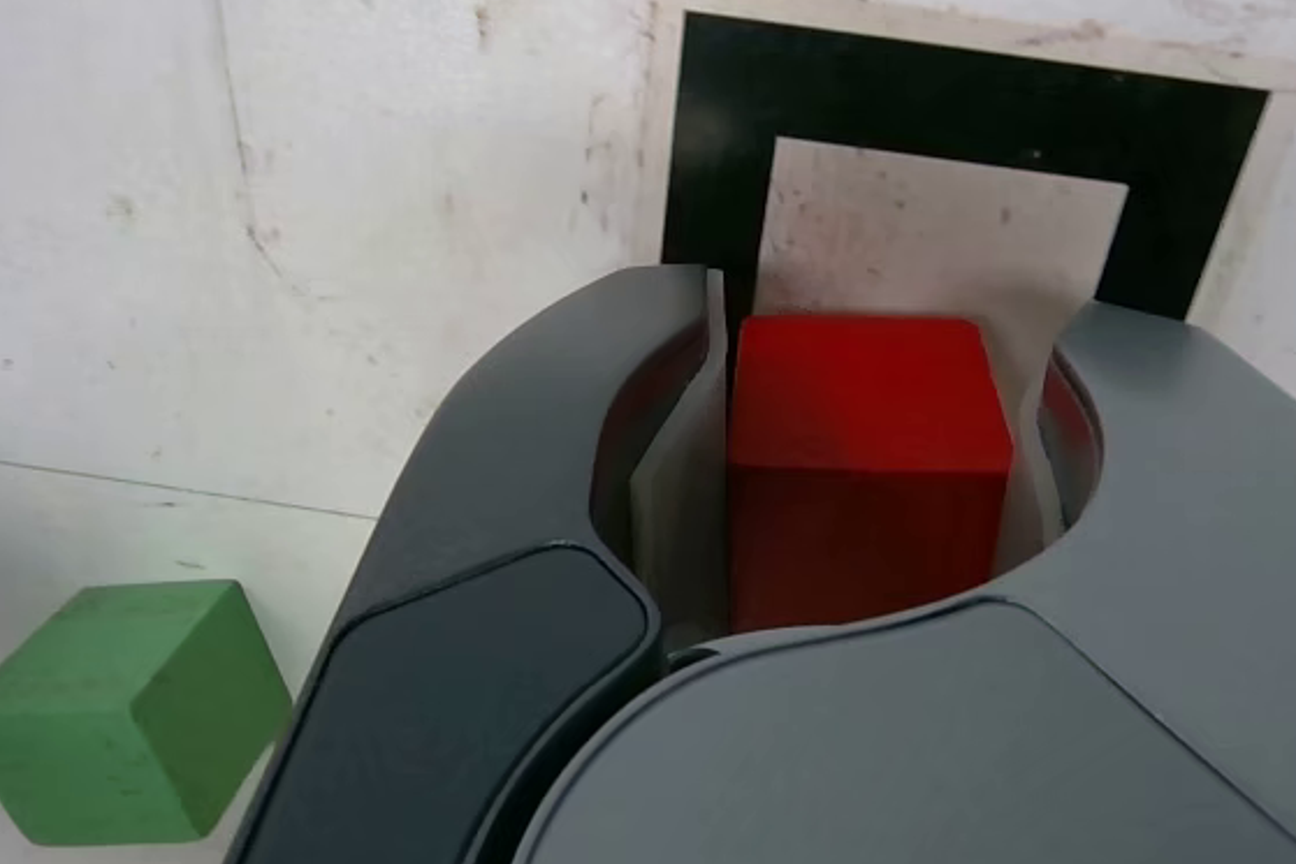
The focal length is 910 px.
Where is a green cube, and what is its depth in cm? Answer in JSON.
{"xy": [121, 709], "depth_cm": 17.6}
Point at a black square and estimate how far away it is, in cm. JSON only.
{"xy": [960, 98], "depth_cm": 15.0}
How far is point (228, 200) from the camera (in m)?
0.168
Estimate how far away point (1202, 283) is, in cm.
16.1
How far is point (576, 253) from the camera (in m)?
0.168
